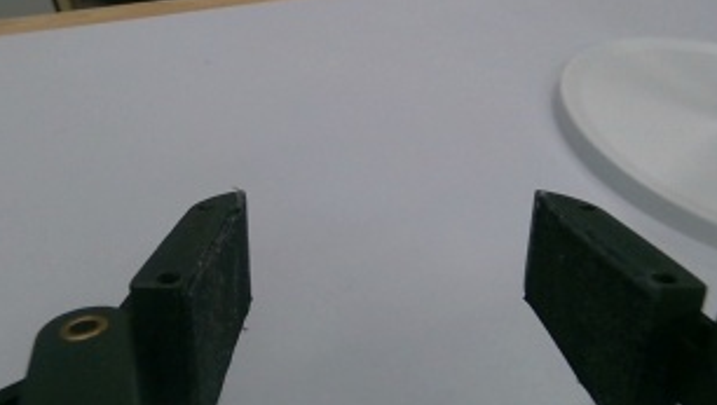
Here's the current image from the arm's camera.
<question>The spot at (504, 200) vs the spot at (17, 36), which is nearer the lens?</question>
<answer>the spot at (504, 200)</answer>
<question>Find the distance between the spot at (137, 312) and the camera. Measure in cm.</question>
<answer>approximately 7 cm</answer>
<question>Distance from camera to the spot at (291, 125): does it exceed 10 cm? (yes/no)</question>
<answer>yes</answer>
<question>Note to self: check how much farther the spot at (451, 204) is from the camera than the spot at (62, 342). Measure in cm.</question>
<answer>approximately 18 cm</answer>
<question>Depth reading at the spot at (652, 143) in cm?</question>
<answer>approximately 28 cm</answer>
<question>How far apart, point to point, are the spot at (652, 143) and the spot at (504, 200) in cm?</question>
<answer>approximately 10 cm</answer>
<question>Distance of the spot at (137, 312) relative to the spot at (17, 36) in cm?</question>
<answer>approximately 35 cm</answer>
